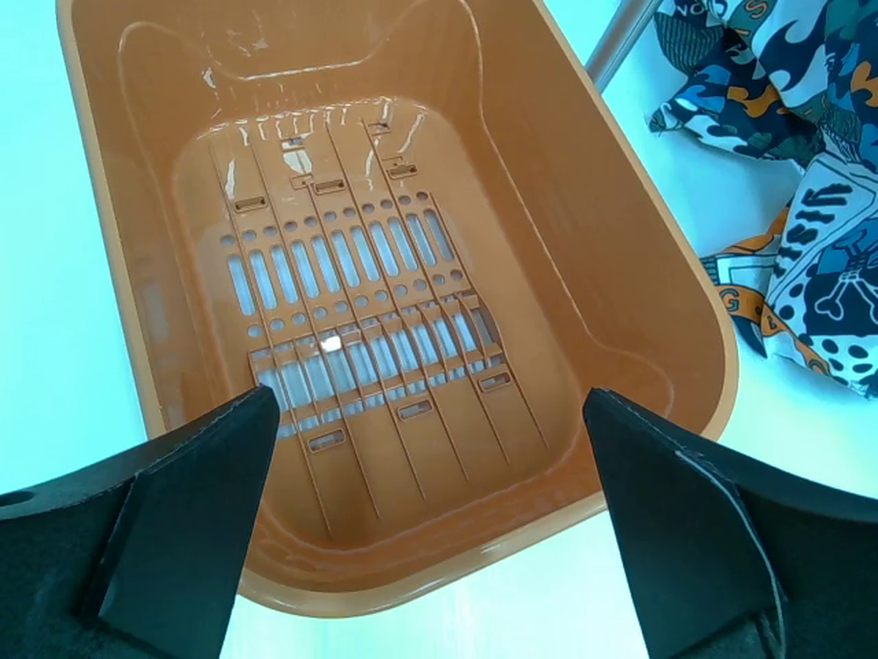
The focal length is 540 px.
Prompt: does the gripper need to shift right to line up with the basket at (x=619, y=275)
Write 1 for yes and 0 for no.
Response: 1

